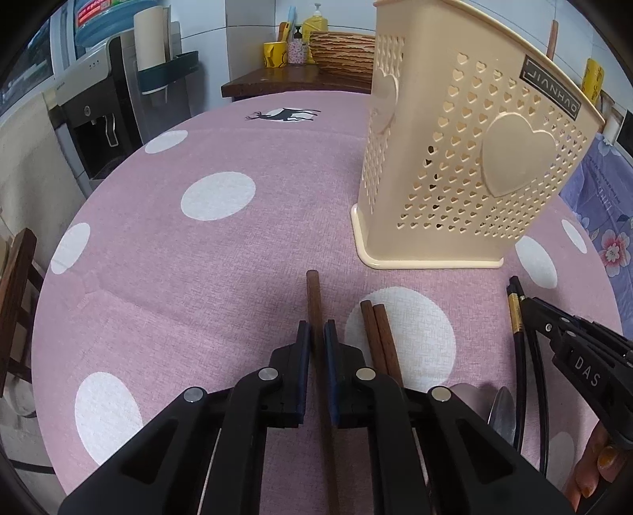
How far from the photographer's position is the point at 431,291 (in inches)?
5.87

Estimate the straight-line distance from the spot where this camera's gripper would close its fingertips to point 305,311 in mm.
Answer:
13

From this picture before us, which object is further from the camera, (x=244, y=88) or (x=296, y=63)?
(x=296, y=63)

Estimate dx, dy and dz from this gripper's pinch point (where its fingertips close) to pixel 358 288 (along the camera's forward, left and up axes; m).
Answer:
(0.018, -0.026, 0.020)

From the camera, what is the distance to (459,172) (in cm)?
9.4

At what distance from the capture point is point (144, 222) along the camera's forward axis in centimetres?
17.6

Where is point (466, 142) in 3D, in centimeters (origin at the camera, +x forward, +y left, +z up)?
(8.0, -6.4, 5.3)

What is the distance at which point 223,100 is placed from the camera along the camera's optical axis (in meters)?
0.579

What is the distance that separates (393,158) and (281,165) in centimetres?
15.4

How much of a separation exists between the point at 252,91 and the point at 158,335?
0.626 metres

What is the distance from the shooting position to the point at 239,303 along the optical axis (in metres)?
0.139

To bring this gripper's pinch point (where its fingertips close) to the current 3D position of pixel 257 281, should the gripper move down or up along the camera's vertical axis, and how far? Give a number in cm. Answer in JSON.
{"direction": "up", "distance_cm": 2.5}

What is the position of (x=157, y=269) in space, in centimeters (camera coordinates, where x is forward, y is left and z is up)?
(15.0, 11.6, -0.2)

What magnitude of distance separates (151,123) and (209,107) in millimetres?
214

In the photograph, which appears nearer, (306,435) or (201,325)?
(306,435)

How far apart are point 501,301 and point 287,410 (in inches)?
6.79

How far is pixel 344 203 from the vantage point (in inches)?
7.64

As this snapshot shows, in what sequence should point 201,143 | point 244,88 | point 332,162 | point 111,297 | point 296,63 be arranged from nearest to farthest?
point 111,297, point 332,162, point 201,143, point 244,88, point 296,63

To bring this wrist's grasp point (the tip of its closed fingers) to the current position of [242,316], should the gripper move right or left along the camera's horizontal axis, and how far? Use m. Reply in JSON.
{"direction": "left", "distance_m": 0.043}

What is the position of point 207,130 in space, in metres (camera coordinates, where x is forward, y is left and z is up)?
(0.282, 0.156, 0.192)

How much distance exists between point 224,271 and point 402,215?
4.51 inches

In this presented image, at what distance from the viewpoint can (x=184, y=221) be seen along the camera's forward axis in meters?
0.177

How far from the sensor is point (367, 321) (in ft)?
0.431

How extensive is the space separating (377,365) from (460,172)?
0.105m

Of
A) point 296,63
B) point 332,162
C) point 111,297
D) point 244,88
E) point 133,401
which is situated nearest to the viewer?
point 133,401

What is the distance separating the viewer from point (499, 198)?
0.105 metres
